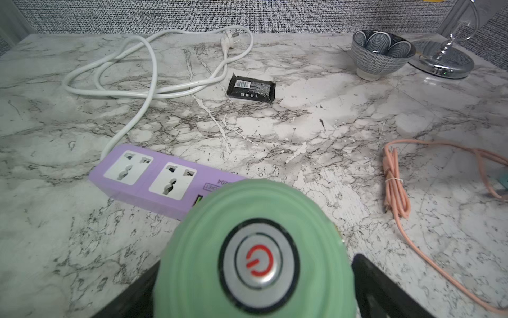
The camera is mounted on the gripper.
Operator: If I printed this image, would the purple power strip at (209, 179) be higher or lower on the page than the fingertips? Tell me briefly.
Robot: In the image, the purple power strip at (209, 179) appears higher than the fingertips.
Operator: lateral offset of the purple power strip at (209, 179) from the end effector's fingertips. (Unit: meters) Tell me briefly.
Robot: That's 0.048 m left.
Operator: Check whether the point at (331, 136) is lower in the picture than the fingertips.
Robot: No.
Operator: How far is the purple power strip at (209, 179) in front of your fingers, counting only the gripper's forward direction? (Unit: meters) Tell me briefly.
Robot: Close to 0.083 m.
